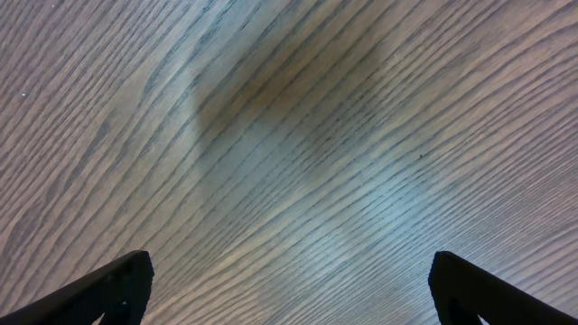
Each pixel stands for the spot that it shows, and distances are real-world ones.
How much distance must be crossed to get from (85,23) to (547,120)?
0.944ft

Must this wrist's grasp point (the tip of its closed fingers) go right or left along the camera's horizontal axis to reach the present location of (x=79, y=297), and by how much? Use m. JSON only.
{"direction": "left", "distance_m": 0.046}

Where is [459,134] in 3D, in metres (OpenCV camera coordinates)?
(0.114, -0.018, 0.191)

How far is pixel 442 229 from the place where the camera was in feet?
0.72

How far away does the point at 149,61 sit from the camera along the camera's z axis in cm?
16.9

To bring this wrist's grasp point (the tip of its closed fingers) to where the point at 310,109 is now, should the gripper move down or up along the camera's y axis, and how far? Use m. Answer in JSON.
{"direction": "up", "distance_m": 0.067}

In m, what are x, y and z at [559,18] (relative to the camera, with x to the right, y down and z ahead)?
(0.156, -0.082, 0.167)

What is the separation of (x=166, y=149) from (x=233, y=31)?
85mm

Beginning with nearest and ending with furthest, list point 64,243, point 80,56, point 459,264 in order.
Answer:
point 459,264
point 80,56
point 64,243

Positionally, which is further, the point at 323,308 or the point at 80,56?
the point at 323,308

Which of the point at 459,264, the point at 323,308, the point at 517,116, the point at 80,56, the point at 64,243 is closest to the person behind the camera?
the point at 459,264

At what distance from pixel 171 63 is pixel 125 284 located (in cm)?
12.9

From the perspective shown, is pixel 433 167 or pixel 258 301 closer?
pixel 433 167

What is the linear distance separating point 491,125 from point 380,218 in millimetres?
95

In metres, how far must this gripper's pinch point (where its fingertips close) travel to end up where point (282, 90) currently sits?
0.11

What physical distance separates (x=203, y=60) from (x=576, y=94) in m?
0.23

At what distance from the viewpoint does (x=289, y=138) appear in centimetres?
18.9

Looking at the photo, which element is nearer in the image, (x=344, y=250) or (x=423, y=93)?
(x=423, y=93)

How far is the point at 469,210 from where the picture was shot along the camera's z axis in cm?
21.5

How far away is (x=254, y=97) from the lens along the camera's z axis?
17.8cm

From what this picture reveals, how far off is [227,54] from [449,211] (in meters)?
0.19

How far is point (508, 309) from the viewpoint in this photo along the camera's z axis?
6.2 centimetres

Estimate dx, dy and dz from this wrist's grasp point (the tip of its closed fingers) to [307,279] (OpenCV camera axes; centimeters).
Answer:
(1.7, 6.0, 13.9)

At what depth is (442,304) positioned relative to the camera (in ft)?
0.29

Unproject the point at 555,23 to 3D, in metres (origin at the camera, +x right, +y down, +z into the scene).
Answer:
(0.155, -0.080, 0.168)

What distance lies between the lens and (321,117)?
184mm

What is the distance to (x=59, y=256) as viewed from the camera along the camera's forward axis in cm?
21.9
